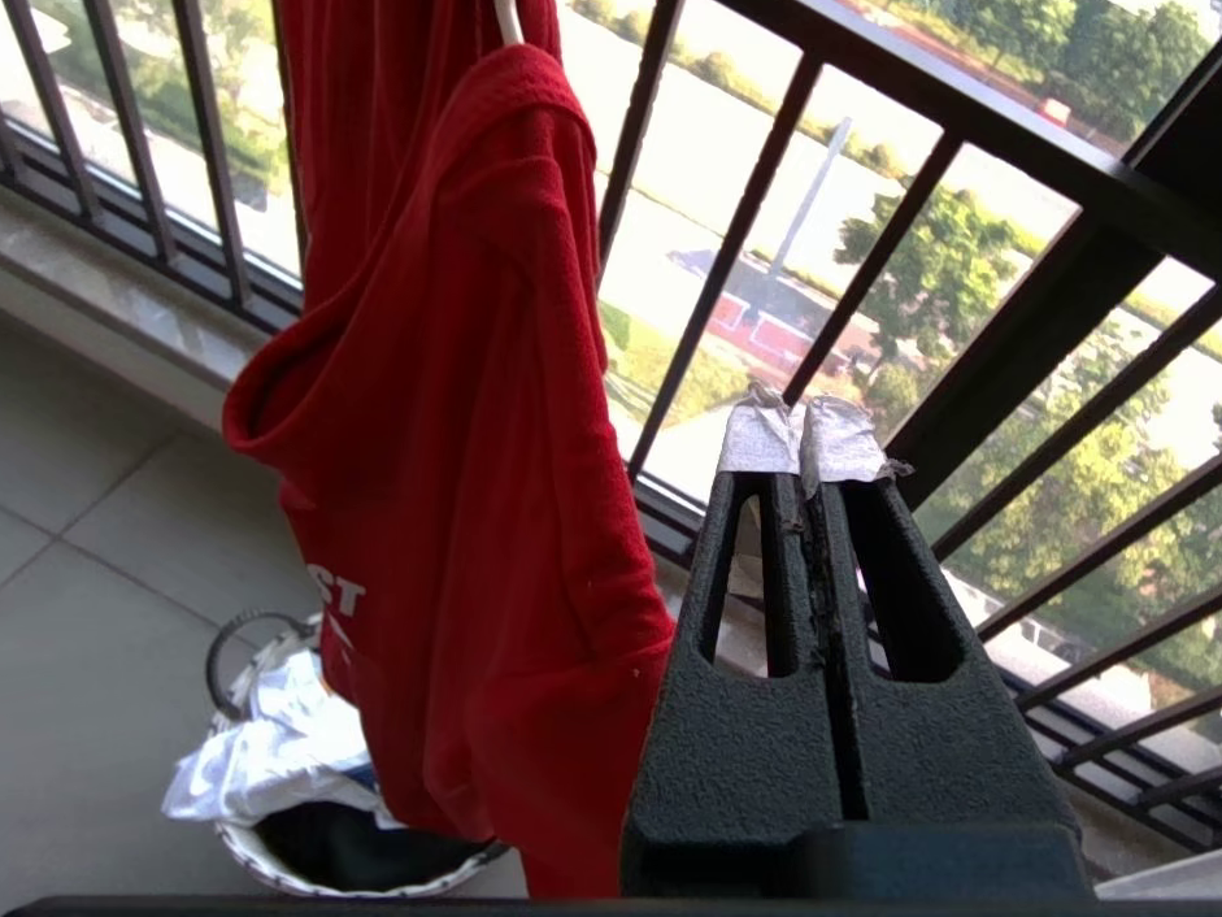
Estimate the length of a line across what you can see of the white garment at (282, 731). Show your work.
True size ≈ 16.6 cm
Edges: (281, 807), (284, 659)
Apparent size = sqrt((284 - 281)^2 + (807 - 659)^2) = 148 px
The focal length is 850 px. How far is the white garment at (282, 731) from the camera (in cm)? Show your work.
Depth = focal length * true size / apparent size = 850 * 16.6 / 148 = 95.3 cm
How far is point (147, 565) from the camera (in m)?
1.314
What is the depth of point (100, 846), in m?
1.125
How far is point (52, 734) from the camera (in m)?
1.172
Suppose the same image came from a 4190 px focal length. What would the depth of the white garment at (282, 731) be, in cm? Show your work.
Depth = focal length * true size / apparent size = 4190 * 16.6 / 148 = 470.0 cm
